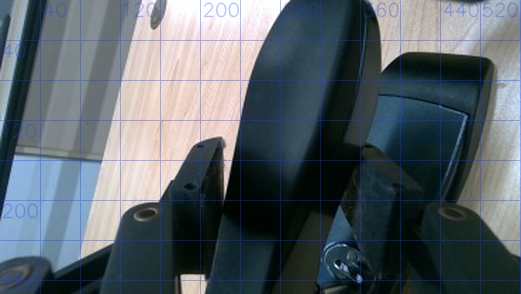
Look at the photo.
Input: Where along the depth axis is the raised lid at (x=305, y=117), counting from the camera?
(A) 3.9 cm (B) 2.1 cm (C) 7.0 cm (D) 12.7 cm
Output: (C)
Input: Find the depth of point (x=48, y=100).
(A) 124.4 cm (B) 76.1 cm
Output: (A)
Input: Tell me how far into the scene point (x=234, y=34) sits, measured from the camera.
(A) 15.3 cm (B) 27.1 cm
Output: (B)
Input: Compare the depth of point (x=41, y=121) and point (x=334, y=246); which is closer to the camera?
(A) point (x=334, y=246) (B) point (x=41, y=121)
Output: (A)
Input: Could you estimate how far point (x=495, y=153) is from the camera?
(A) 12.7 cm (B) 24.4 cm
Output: (A)
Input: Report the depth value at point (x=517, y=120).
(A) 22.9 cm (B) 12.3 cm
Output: (B)
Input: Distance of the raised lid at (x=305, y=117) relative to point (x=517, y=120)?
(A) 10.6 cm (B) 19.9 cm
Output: (A)
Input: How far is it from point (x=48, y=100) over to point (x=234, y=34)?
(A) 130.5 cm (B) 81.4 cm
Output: (A)
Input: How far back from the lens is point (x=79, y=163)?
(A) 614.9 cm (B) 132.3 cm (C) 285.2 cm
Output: (B)
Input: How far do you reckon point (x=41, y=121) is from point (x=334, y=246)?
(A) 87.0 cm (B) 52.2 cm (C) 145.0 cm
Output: (C)
